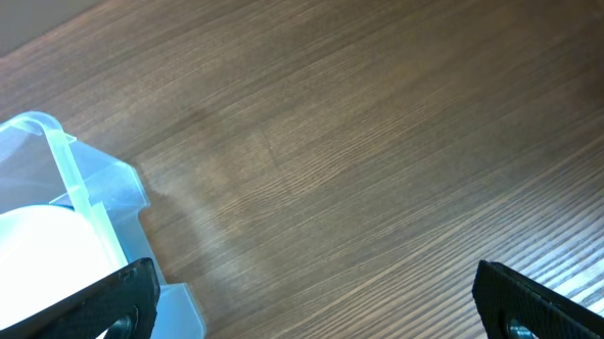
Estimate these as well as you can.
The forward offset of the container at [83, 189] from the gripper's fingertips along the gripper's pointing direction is 165 millimeters.
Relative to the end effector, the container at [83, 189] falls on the left.
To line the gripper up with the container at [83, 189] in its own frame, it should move 204 millimeters to the left and 71 millimeters down.
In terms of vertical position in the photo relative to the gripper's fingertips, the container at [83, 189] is further up.
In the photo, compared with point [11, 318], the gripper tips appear higher.
